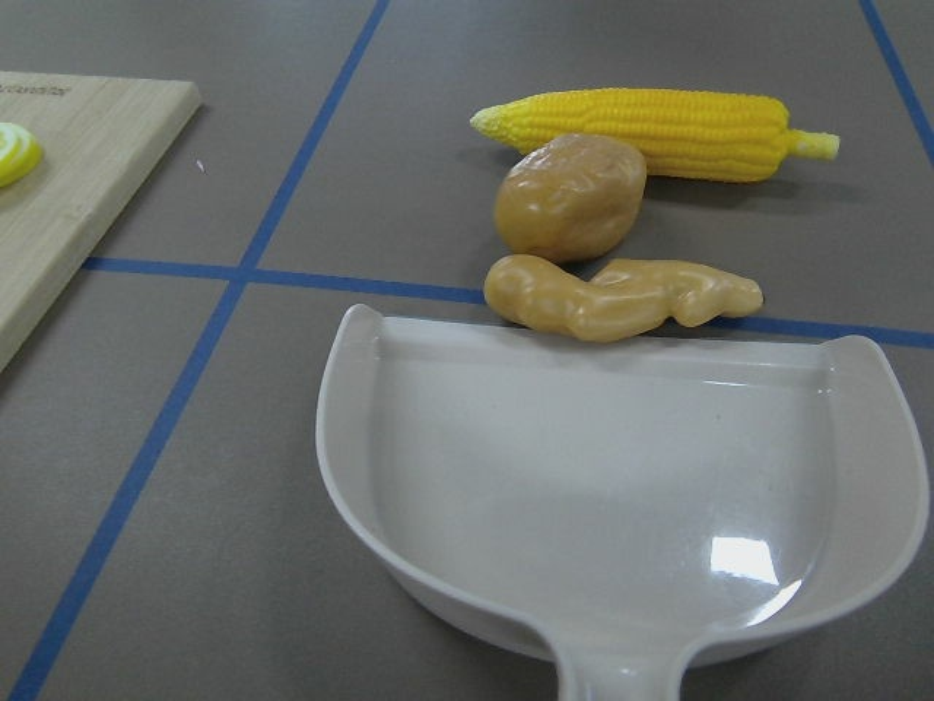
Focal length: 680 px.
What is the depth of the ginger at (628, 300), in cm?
33.0
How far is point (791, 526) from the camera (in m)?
0.270
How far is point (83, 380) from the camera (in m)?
0.331
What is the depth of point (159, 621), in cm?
25.7
